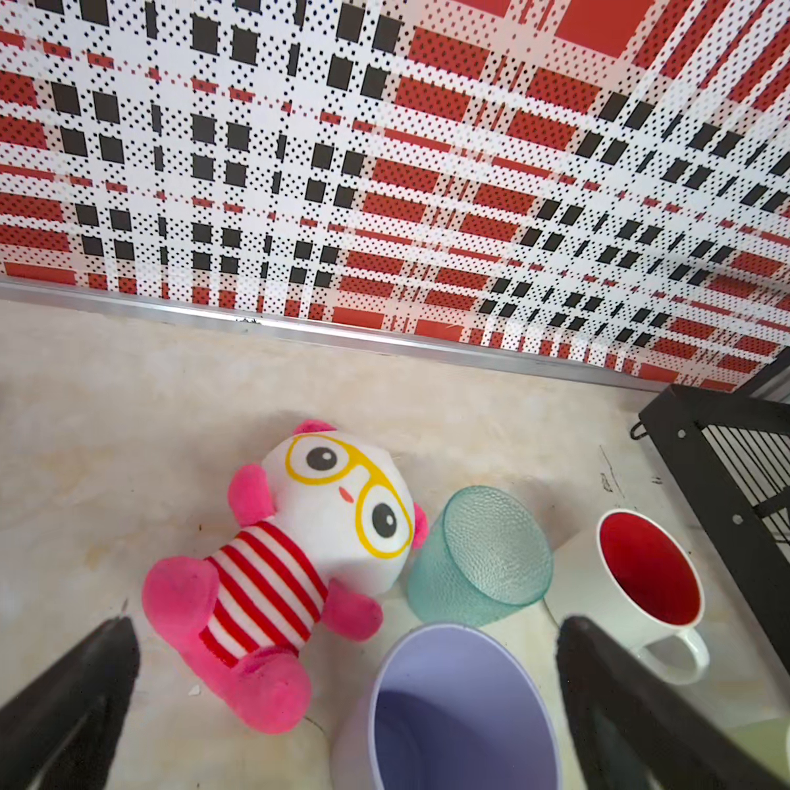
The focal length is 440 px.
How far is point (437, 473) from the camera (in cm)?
43.5
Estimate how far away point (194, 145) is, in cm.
40.7
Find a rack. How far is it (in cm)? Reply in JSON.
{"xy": [786, 453], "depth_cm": 60.0}
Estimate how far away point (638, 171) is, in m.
0.467
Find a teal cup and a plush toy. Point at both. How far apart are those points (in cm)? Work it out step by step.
Teal cup: pixel (483, 561), depth ≈ 27.6 cm
Plush toy: pixel (330, 517), depth ≈ 29.0 cm
Difference across the image ≈ 9.8 cm
Depth difference = 29.0 − 27.6 = 1.4 cm
Distance = √(difference across the image² + depth difference²) = √(9.8² + 1.4²) = 9.9 cm
